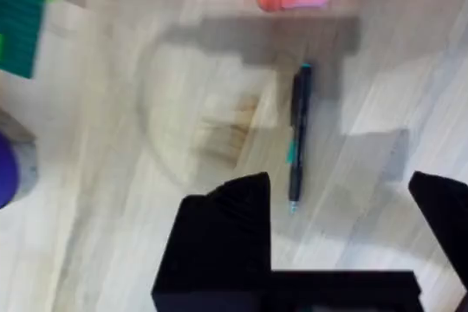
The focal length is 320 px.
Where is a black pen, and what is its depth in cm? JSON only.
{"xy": [302, 78], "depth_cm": 28.1}
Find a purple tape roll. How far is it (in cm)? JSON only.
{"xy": [6, 170], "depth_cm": 26.9}
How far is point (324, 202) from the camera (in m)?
0.322
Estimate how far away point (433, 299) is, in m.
0.354
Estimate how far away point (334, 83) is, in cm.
29.1
